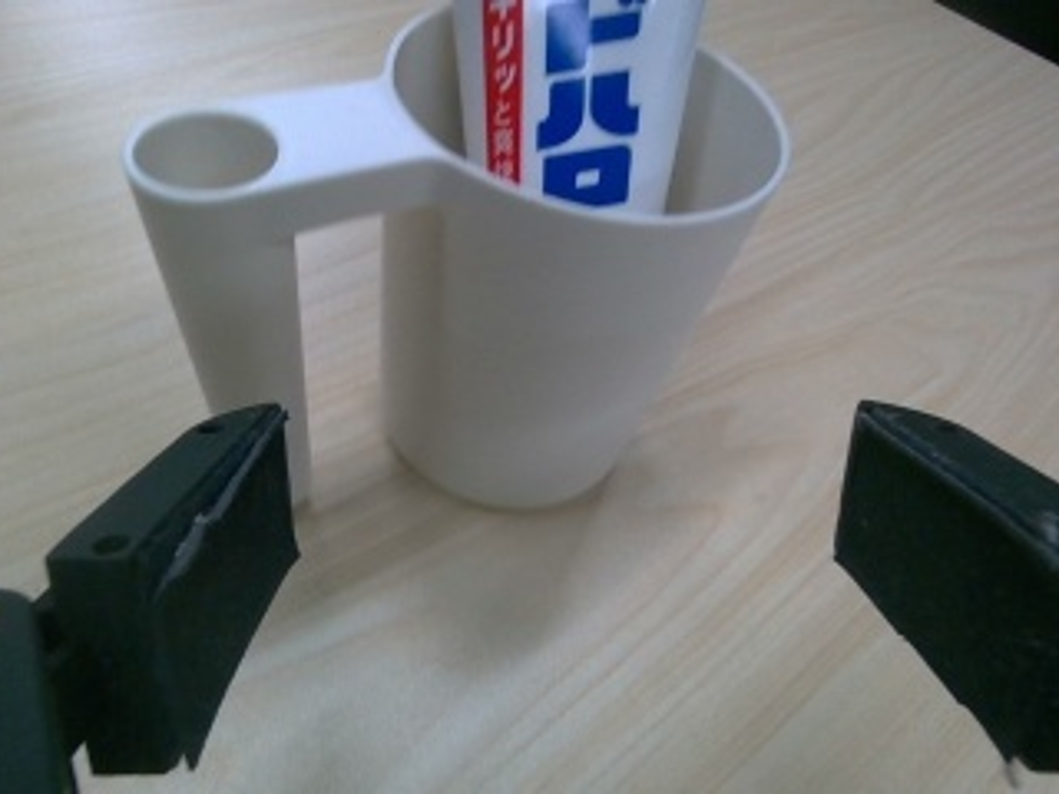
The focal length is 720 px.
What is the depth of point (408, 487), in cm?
18.7
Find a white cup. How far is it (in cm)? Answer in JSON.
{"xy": [547, 292], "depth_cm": 12.1}
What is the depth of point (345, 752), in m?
0.148
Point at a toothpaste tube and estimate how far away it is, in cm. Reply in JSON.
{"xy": [570, 64], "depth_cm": 13.2}
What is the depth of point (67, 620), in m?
0.063
